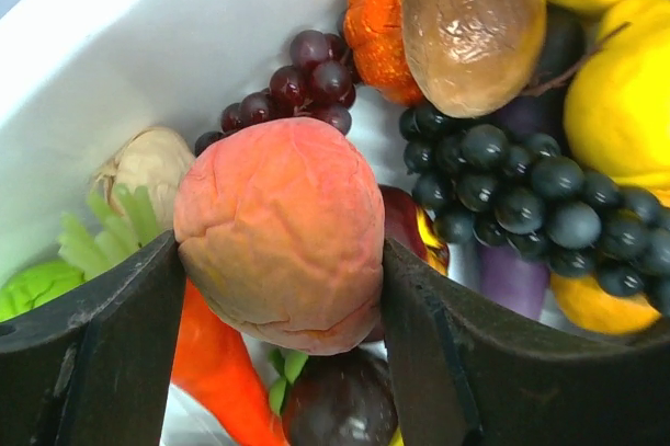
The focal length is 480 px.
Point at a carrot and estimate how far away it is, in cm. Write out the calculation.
Position in the image: (213, 374)
Edges: (198, 400), (247, 353)
Size in the image = √((247 − 198)² + (400 − 353)²) = 68 px
Physical size ≈ 3.1 cm
Distance from the camera = focal length × physical size / size in the image = 480 × 3.1 / 68 = 21.9 cm
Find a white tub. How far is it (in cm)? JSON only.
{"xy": [146, 35], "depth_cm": 15.4}
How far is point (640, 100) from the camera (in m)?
0.167
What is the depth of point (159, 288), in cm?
11.8
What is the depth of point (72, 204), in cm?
20.6
